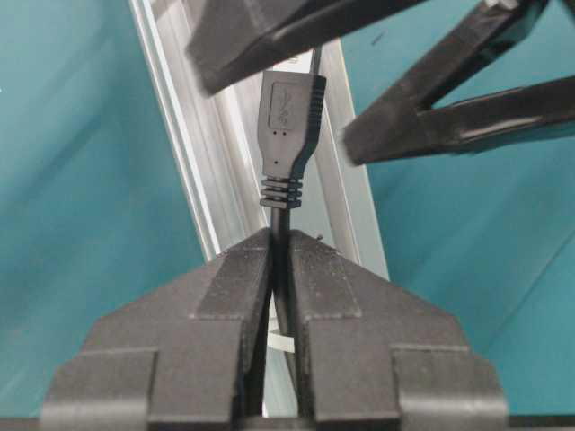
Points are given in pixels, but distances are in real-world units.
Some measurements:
Distance from the spot at pixel [555, 187] to the spot at pixel [114, 111]? Tell me briefly.
Around 19.8 centimetres.
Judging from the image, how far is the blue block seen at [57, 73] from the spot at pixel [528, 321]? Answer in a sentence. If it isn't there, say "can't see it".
can't see it
Give a pixel on the plug, and its distance along the optical axis in cm. If it isn't there, say "can't see it".
[290, 111], 14.8 centimetres
How far does the spot at pixel [474, 319] lie from the point of view of this shot? Tell me briefly.
Approximately 26.7 centimetres.
